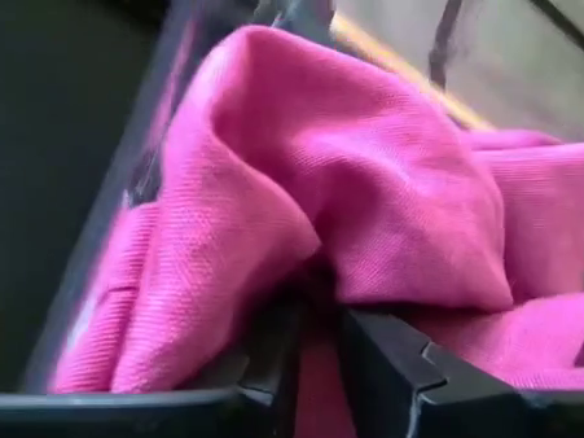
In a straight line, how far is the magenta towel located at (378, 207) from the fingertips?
I'd put it at 3.5 cm.
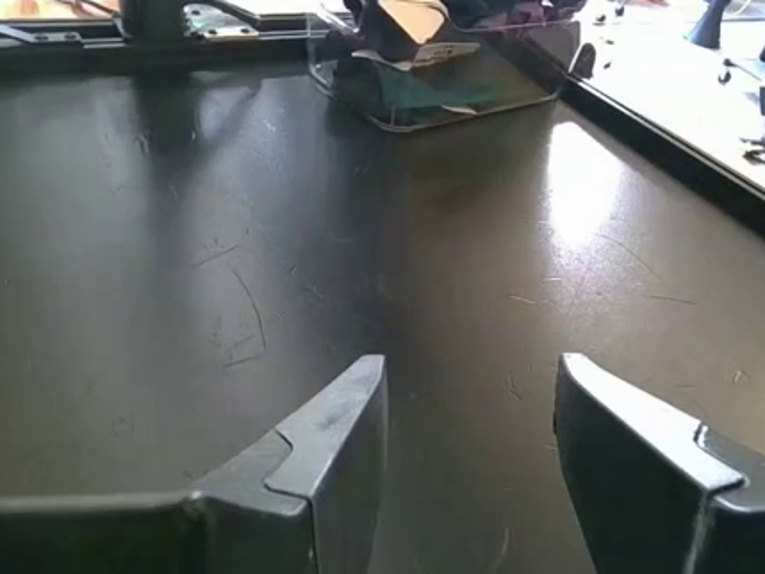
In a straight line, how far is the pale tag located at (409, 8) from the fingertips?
I'd put it at 39.0 cm.
